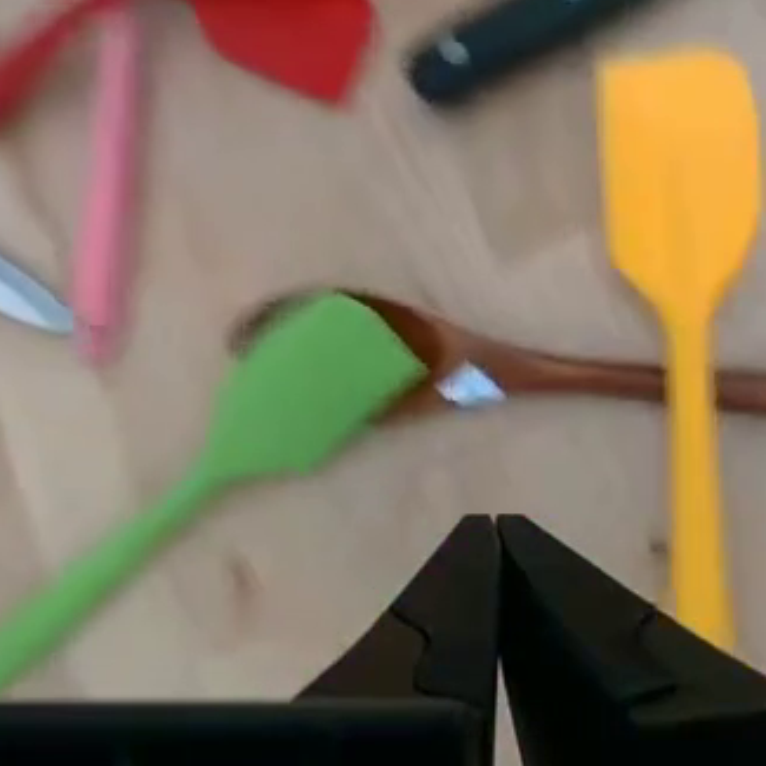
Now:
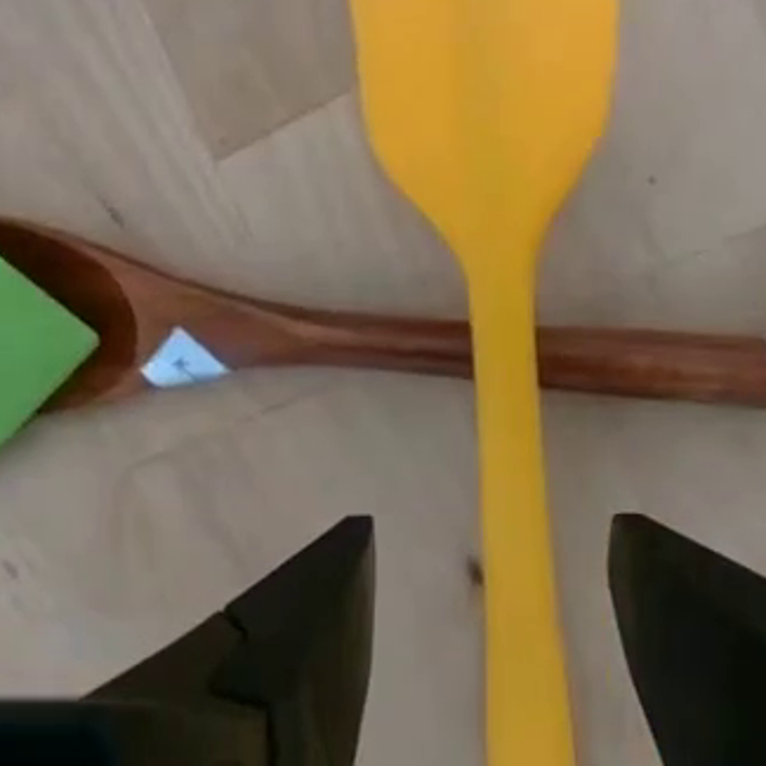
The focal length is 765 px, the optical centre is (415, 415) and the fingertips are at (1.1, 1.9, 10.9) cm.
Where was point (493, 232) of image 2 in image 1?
[684, 301]
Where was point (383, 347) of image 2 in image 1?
[605, 381]
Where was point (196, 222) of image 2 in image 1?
[486, 303]
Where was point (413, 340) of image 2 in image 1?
[626, 377]
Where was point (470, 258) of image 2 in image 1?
[668, 319]
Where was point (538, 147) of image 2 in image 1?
[715, 249]
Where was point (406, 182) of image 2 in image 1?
[629, 267]
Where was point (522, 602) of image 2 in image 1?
[702, 567]
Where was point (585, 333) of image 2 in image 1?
[744, 373]
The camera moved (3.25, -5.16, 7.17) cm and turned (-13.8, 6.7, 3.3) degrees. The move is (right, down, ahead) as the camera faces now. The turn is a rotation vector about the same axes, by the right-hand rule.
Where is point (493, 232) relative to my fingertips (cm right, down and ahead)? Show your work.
Same point in image 1: (684, 301)
Lens distortion: small
Corrected for the turn = (684, 301) rotated by (13.8, -6.7, -3.3) degrees = (589, 95)
Disparity in y = 95 − 232 = -137 px
Pixels from centre = 95 − 415 = -320 px
Depth = (focal length × move down − pixels from centre × move ahead) / disparity = (765 × (-5.16) − (-320) × 7.17) / (-137) = (-3947.4 − (-2294.4)) / (-137) = -1653 / (-137) = 12.1 cm
Right of the camera = (x − centre x) × depth / focal length = (493 − 415) × 12.1 / 765 = 1.2 cm
Down from the camera = (y − centre y) × depth / focal length = (232 − 415) × 12.1 / 765 = -2.9 cm
Offset = (right, down, depth) − fingertips = (1.2, -2.9, 12.1) − (1.1, 1.9, 10.9) = (0.1, -4.8, 1.2) cm
Between the fingers? no
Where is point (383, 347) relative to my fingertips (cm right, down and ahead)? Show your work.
Same point in image 1: (605, 381)
Lens distortion: small
Corrected for the turn = (605, 381) rotated by (13.8, -6.7, -3.3) degrees = (510, 185)
Disparity in y = 185 − 347 = -162 px
Pixels from centre = 185 − 415 = -230 px
Depth = (focal length × move down − pixels from centre × move ahead) / disparity = (765 × (-5.16) − (-230) × 7.17) / (-162) = (-3947.4 − (-1649.1)) / (-162) = -2298.3 / (-162) = 14.2 cm
Right of the camera = (x − centre x) × depth / focal length = (383 − 415) × 14.2 / 765 = -0.6 cm
Down from the camera = (y − centre y) × depth / focal length = (347 − 415) × 14.2 / 765 = -1.3 cm
Offset = (right, down, depth) − fingertips = (-0.6, -1.3, 14.2) − (1.1, 1.9, 10.9) = (-1.7, -3.2, 3.3) cm
Between the fingers? no
